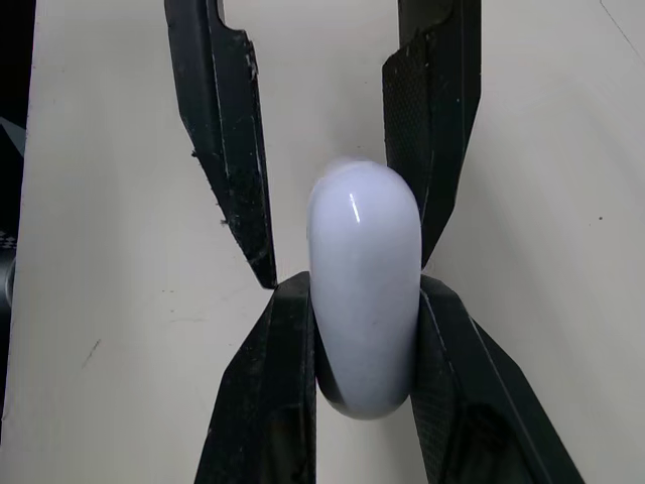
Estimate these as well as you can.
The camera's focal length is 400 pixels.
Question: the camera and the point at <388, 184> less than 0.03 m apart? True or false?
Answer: false

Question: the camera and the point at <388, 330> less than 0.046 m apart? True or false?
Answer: false

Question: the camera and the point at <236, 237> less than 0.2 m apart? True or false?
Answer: true

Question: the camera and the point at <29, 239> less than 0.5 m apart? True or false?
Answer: true

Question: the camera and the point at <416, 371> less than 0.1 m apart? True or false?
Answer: true

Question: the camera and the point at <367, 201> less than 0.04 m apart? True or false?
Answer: false

